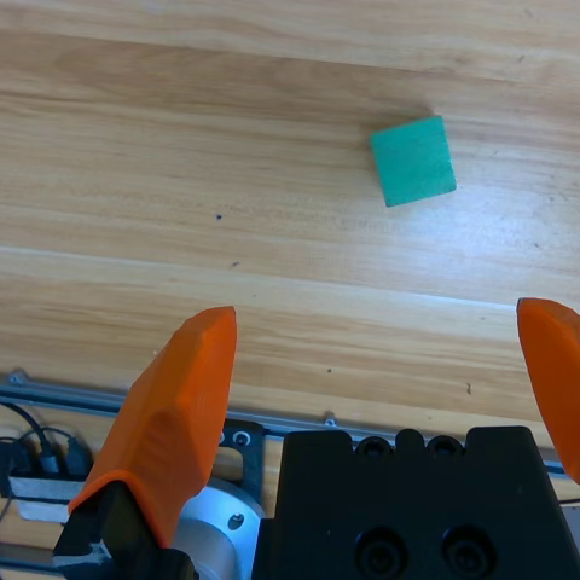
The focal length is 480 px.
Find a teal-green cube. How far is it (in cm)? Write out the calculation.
Position in the image: (412, 156)
Endpoints: (405, 125), (423, 199)
Size in the image = sqrt((423 - 405)^2 + (199 - 125)^2) = 76 px
Physical size ≈ 4.1 cm
Depth = focal length * physical size / size in the image = 480 * 4.1 / 76 = 25.9 cm
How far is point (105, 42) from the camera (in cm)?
28.8
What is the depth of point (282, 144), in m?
0.30
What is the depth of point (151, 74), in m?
0.29
